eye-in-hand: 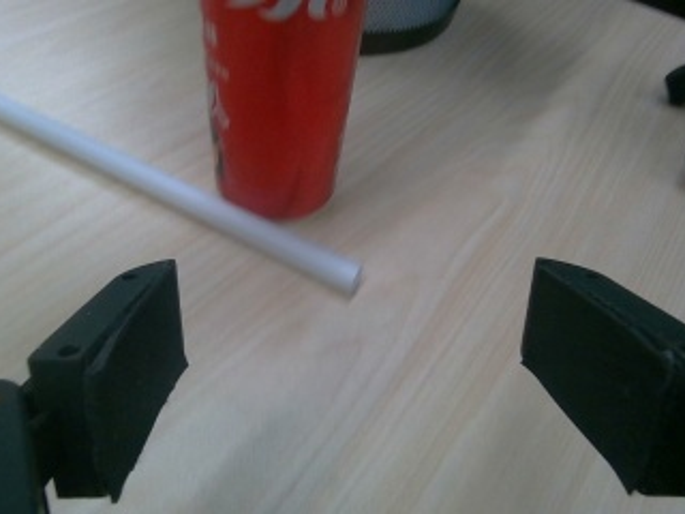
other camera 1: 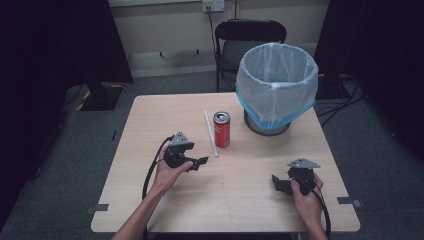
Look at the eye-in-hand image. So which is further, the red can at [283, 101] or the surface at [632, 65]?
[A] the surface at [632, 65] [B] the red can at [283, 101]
[A] the surface at [632, 65]
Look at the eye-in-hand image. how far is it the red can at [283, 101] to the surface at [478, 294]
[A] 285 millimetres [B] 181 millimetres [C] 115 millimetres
[C] 115 millimetres
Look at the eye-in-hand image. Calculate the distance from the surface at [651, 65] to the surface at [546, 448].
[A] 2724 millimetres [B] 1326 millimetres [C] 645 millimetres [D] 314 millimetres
[D] 314 millimetres
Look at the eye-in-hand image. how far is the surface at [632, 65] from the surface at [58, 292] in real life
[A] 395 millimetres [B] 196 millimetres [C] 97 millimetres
[A] 395 millimetres
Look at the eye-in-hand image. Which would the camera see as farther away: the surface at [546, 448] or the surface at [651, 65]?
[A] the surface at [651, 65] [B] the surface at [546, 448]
[A] the surface at [651, 65]
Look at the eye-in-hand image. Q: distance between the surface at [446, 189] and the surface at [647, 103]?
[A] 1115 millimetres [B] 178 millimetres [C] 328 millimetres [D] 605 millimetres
[B] 178 millimetres
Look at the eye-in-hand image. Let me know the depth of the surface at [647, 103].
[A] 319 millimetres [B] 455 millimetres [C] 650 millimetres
[A] 319 millimetres
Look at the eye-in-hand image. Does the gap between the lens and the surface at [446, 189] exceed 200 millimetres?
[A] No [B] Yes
[B] Yes
